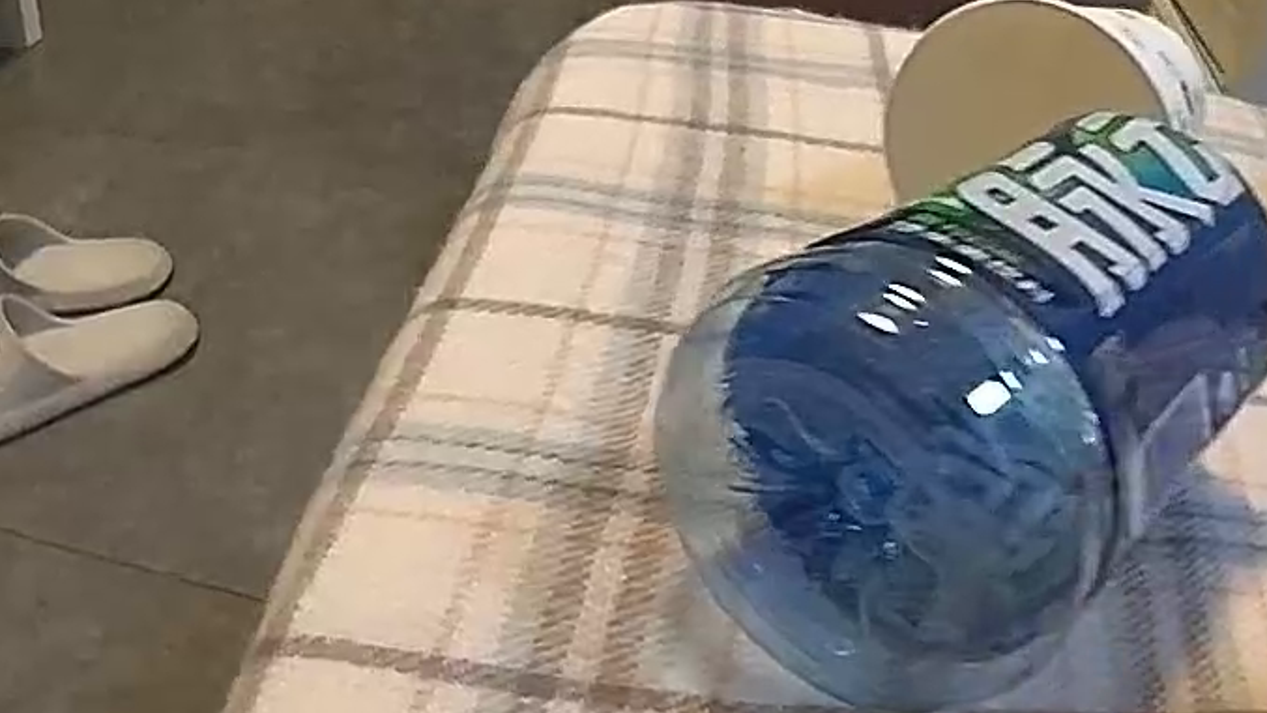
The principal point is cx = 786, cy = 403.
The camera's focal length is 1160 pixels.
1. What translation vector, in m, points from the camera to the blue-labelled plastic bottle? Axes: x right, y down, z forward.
0.022, 0.000, 0.144
